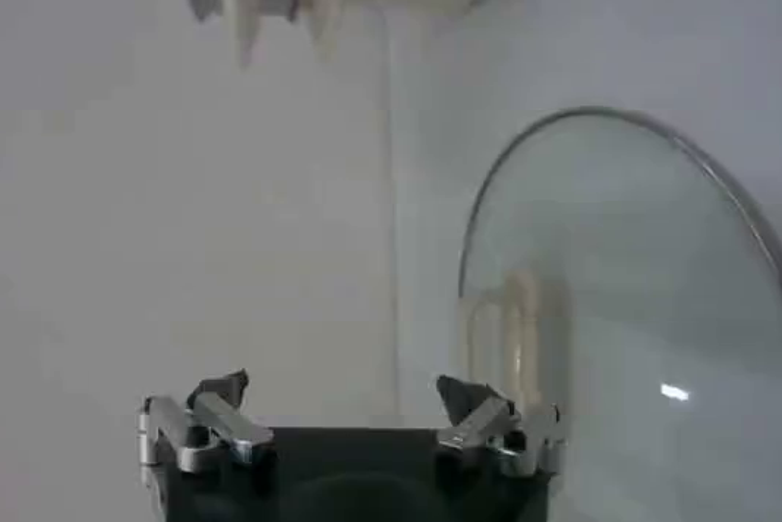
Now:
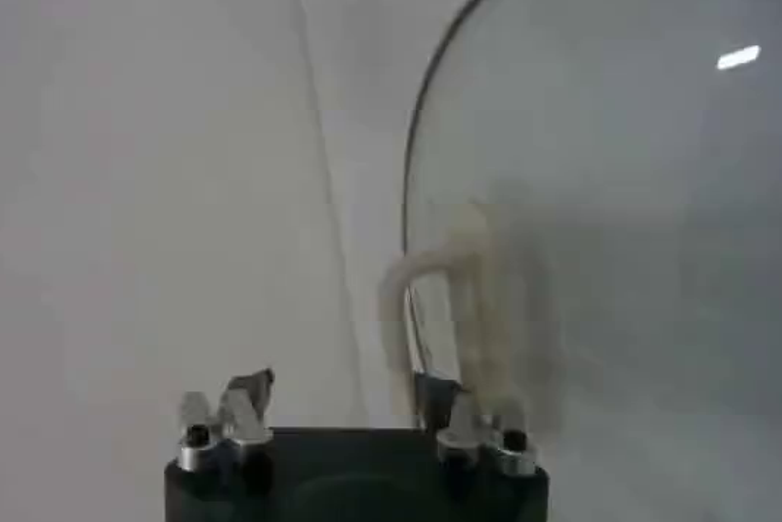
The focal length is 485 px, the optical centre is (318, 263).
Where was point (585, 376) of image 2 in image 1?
[591, 390]
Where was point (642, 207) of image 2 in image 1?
[638, 282]
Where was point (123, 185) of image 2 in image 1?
[222, 200]
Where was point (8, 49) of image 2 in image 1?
[148, 82]
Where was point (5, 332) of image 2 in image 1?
[110, 309]
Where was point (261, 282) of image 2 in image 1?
[323, 295]
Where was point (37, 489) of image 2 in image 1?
[115, 444]
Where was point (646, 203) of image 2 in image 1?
[641, 280]
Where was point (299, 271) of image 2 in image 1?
[356, 290]
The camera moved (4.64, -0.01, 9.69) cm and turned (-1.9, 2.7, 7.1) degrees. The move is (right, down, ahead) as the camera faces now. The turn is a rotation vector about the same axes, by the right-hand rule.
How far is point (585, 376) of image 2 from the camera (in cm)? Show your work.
In image 1: (591, 390)
Lens distortion: small
With the camera's turn undone = (591, 390) rotated by (1.9, -2.7, -7.1) degrees = (572, 338)
Shift in y = 338 - 376 = -38 px
Pixels from centre = 338 - 263 = 75 px
Depth = (focal length * move down - pixels from centre * move ahead) / shift = (485 * (-0.01) - 75 * 9.69) / (-38) = (-4.85 - 726.75) / (-38) = -731.6 / (-38) = 19.3 cm
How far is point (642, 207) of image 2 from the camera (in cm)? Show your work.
In image 1: (638, 282)
Lens distortion: small
With the camera's turn undone = (638, 282) rotated by (1.9, -2.7, -7.1) degrees = (605, 228)
Shift in x = 605 - 642 = -37 px
Pixels from centre = 605 - 318 = 287 px
Depth = (focal length * move right - pixels from centre * move ahead) / shift = (485 * 4.64 - 287 * 9.69) / (-37) = (2250.4 - 2781.03) / (-37) = -530.63 / (-37) = 14.3 cm
